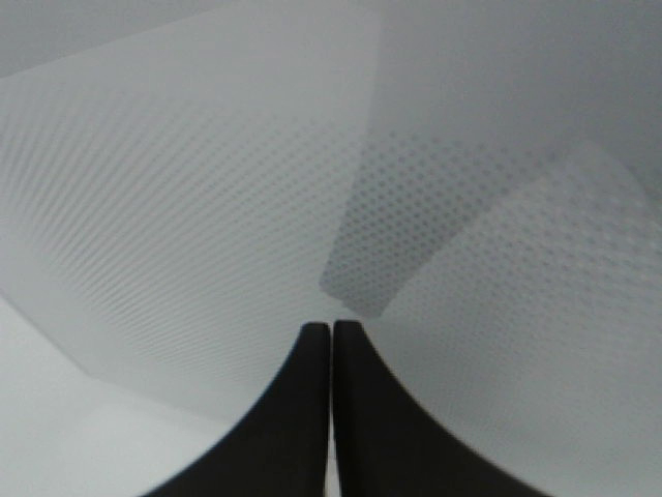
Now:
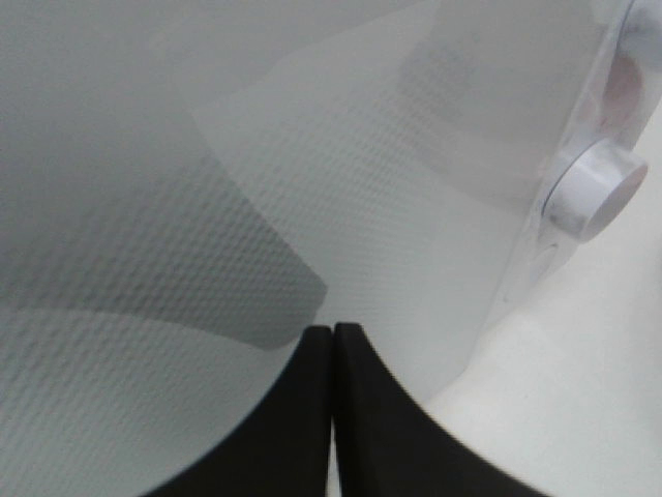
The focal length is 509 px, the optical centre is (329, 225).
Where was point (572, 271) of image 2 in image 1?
out of view
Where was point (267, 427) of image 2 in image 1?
on the gripper
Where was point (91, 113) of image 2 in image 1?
out of view
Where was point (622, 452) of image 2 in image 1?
out of view
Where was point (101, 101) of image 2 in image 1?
out of view
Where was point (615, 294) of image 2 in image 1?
out of view
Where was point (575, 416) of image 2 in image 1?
out of view
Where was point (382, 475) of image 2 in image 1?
on the gripper
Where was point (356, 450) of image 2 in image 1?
on the gripper
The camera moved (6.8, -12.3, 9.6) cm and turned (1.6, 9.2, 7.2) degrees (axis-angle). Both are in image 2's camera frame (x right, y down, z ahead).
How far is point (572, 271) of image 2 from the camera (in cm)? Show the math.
In image 1: out of view, so can't triangulate
Depth ≈ 30.6 cm
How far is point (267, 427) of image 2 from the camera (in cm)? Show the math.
In image 1: it moves with the camera, so can't triangulate
Depth ≈ 7.5 cm
